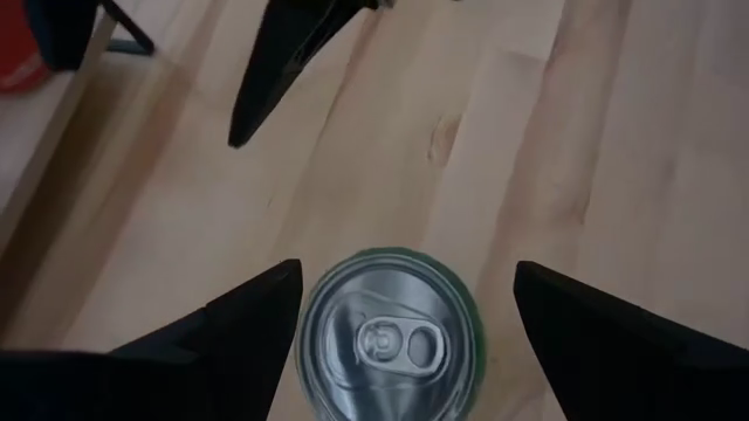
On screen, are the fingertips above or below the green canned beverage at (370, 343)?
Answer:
above
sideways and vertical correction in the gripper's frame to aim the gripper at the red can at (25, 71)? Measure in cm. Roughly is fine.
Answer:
23 to the left, 6 up
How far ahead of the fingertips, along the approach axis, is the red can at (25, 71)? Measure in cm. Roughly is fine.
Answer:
16
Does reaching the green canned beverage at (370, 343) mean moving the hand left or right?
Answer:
left
